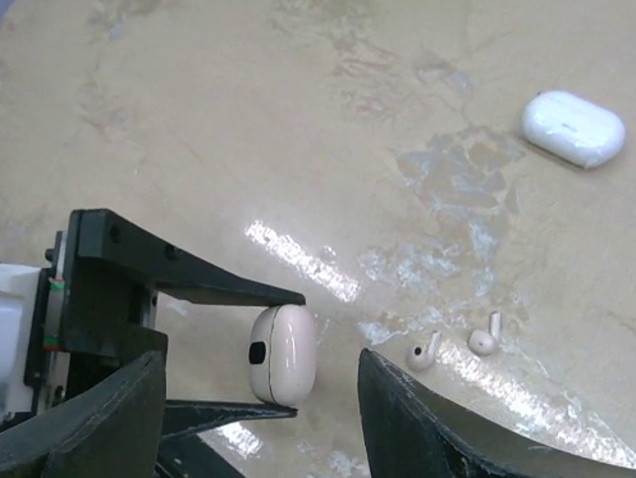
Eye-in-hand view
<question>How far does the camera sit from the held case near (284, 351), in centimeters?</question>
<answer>25.9 centimeters</answer>
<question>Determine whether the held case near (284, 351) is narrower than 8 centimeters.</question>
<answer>yes</answer>
